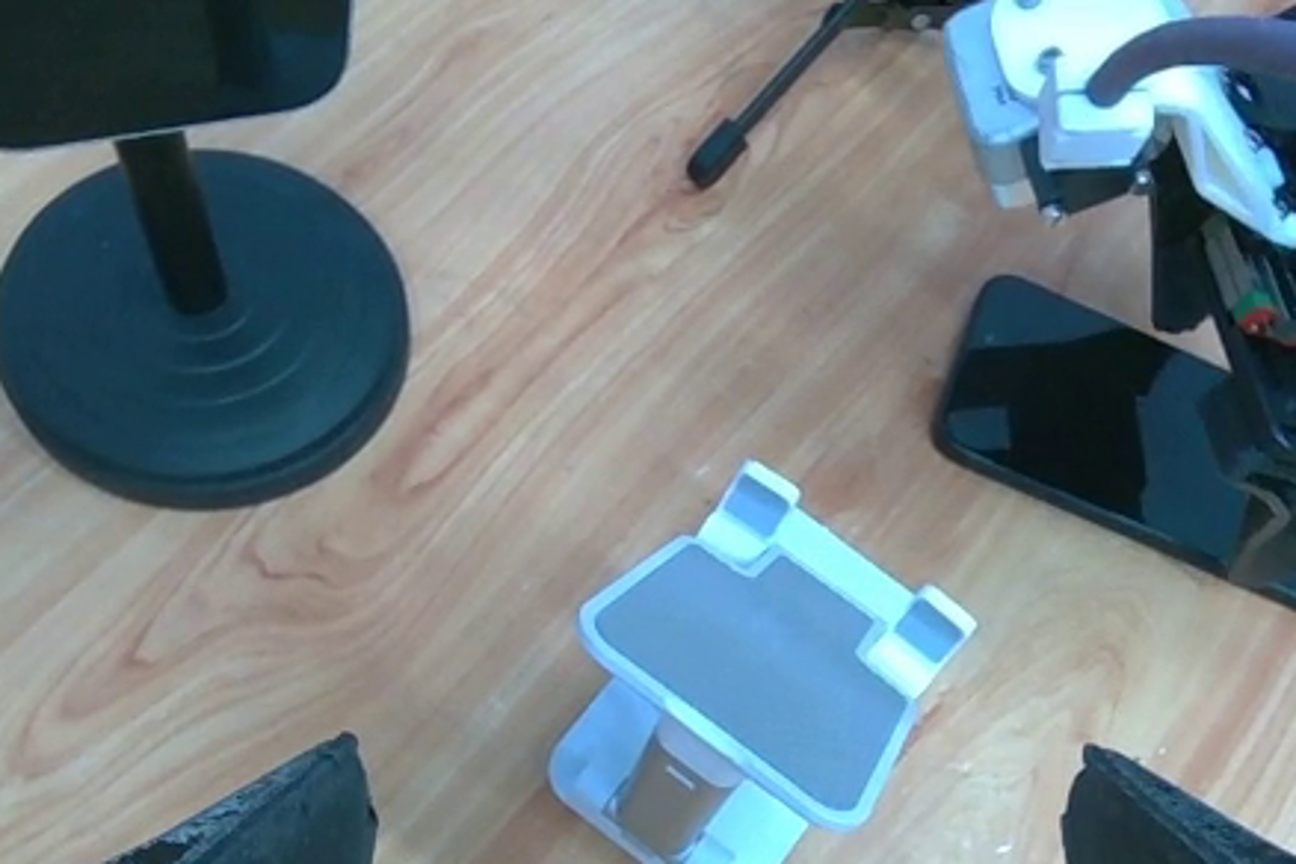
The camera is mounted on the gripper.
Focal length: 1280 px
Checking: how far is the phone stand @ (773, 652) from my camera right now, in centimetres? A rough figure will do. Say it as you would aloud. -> twenty-six centimetres
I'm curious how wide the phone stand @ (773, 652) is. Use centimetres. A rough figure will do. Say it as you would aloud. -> seven centimetres
